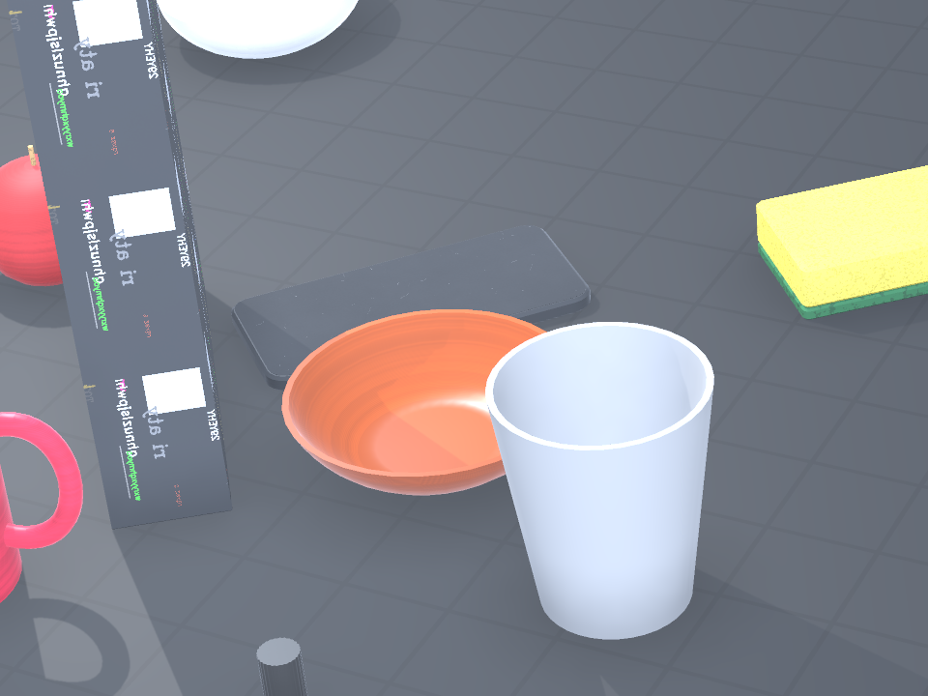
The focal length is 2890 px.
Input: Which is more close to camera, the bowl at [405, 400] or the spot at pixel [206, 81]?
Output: bowl at [405, 400]
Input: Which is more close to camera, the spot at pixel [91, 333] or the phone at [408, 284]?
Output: spot at pixel [91, 333]
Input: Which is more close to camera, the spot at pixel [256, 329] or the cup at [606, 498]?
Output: cup at [606, 498]
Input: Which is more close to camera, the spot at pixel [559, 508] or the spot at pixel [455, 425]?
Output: spot at pixel [559, 508]
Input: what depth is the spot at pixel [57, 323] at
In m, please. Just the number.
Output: 1.40
